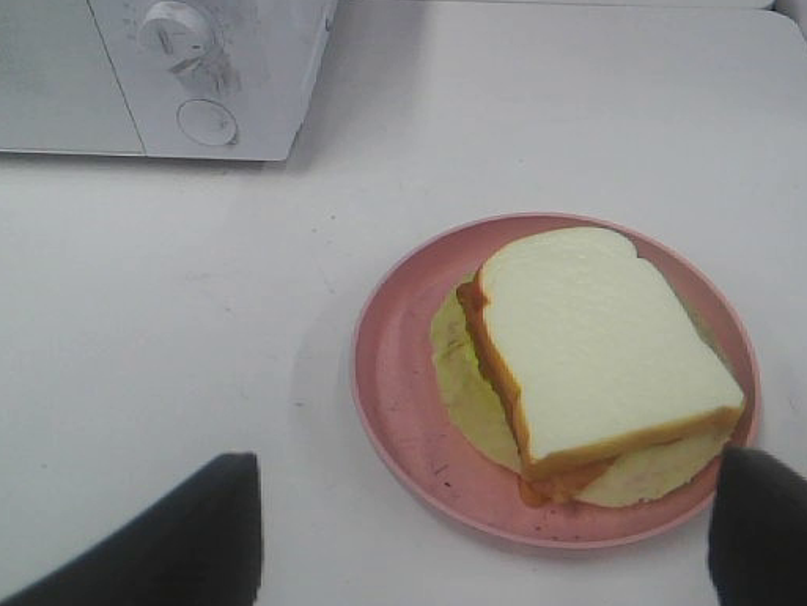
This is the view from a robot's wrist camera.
Does the ray from the fingers go within 4.7 cm of the sandwich?
Answer: Nope.
What two moves in the plane at right angles to the fingers would put the TCP in line with the round button located at column 206, row 121 (cm)?
Answer: left by 16.6 and up by 0.2
Determine the axial distance between the fingertips and the sandwich. Answer in cm.
Answer: 23.1
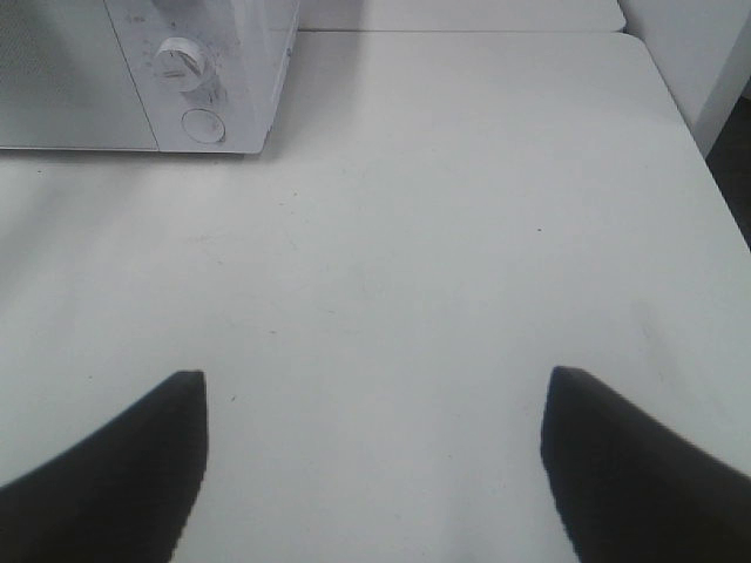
What two moves in the plane at right angles to the fingers would put the TCP in line with the round button located at column 202, row 123 (cm)?
Answer: left by 13.8 and up by 0.1
Determine the axial distance between the fingertips and the round button located at column 202, row 123. Answer in cm.
Answer: 40.9
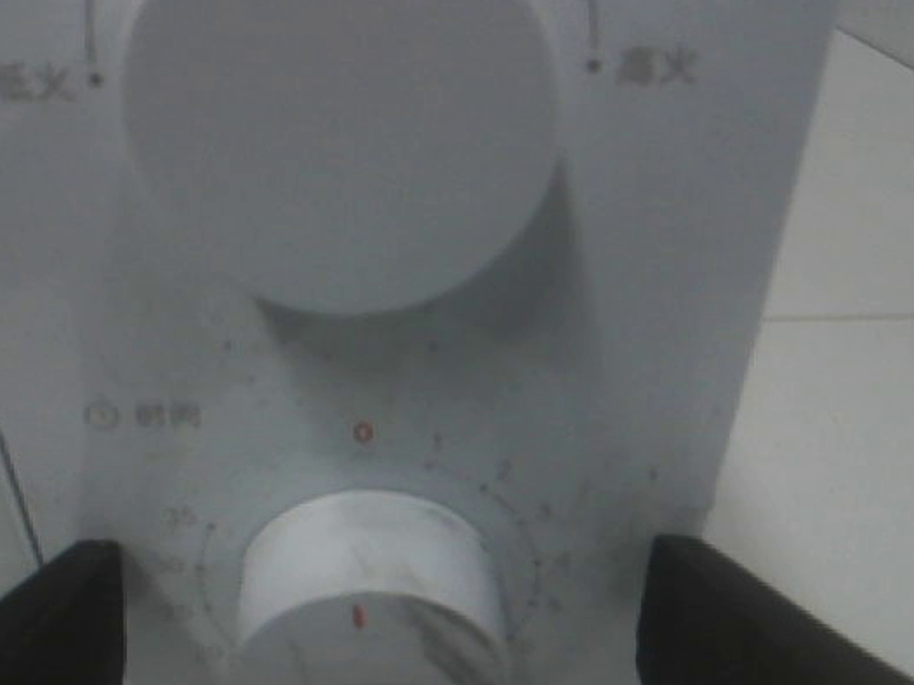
What two moves in the plane at right angles to the fingers would put the TCP in line with the round button located at column 341, row 150 (cm)?
Answer: left by 0.4 and up by 6.4
